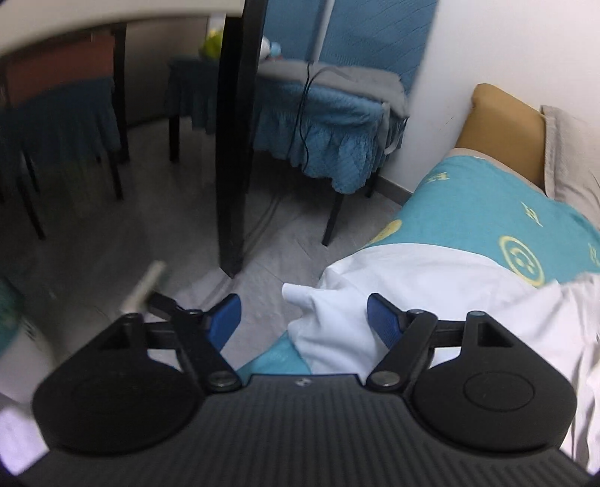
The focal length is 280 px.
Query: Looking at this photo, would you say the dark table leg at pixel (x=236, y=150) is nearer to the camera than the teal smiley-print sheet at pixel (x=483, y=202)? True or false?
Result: False.
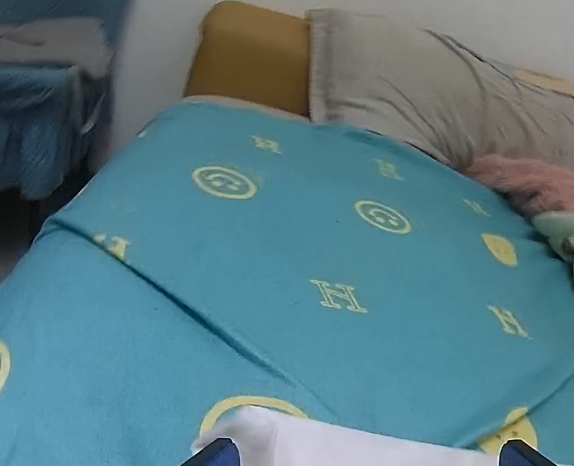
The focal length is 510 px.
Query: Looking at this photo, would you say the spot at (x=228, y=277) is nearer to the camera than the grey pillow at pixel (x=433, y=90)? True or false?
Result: True.
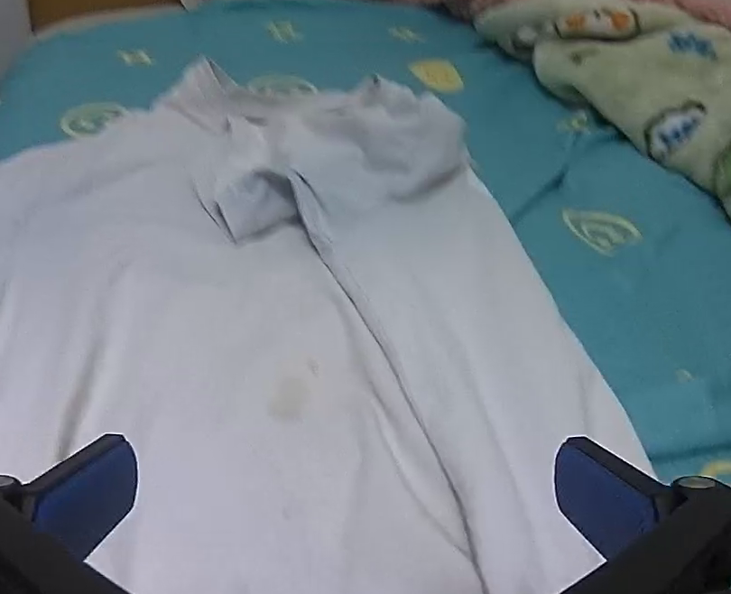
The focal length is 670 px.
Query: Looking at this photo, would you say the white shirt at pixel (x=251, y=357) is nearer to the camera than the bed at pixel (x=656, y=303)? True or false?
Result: True.
